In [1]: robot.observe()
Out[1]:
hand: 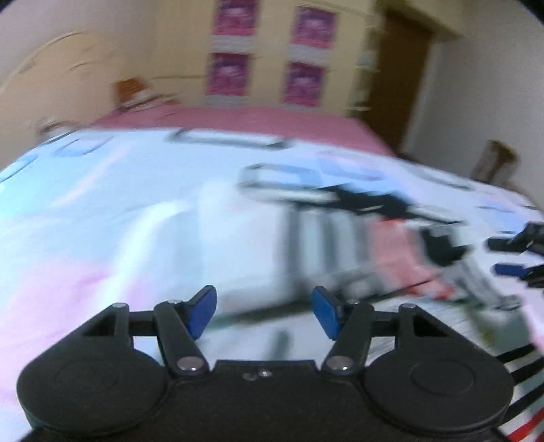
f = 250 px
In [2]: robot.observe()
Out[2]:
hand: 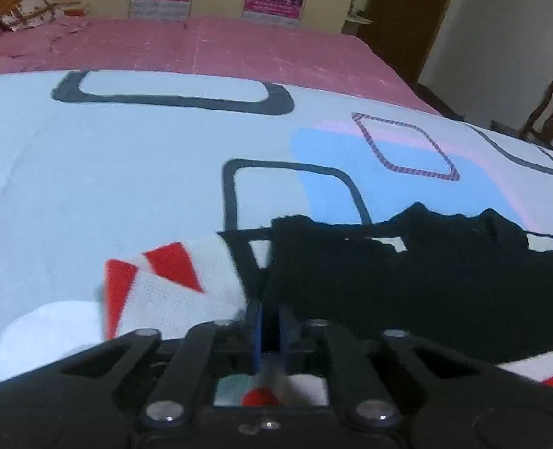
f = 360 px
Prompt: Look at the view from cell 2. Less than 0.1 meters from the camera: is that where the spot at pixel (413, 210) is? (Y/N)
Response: N.

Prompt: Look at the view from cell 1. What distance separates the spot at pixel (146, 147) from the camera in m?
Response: 0.44 meters.

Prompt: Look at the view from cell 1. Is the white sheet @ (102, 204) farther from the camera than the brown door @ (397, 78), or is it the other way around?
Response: The brown door.

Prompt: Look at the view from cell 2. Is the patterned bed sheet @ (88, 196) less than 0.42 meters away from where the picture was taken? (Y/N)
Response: Y.

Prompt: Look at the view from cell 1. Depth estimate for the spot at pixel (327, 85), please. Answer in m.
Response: 2.28 meters.

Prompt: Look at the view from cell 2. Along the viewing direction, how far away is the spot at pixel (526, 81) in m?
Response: 2.08 meters.

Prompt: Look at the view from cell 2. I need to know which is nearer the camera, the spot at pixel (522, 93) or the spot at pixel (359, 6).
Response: The spot at pixel (522, 93).

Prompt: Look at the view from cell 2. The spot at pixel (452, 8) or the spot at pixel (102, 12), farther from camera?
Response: The spot at pixel (452, 8).

